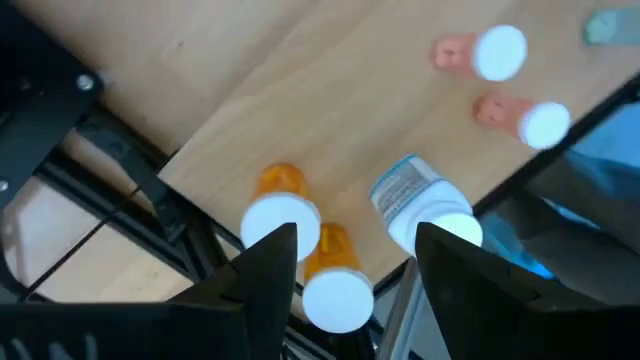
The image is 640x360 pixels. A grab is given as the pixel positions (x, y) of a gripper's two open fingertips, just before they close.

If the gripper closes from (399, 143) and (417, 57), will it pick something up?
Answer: No

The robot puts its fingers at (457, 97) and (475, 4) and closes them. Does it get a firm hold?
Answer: Yes

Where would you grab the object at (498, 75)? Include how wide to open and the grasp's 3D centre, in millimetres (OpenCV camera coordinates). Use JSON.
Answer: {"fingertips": [[462, 94], [476, 8]], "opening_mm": 47, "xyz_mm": [86, -77, 190]}

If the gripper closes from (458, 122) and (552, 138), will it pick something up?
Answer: Yes

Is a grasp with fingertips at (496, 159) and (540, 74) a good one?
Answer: Yes

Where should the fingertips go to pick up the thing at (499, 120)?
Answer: [[496, 151], [530, 79]]

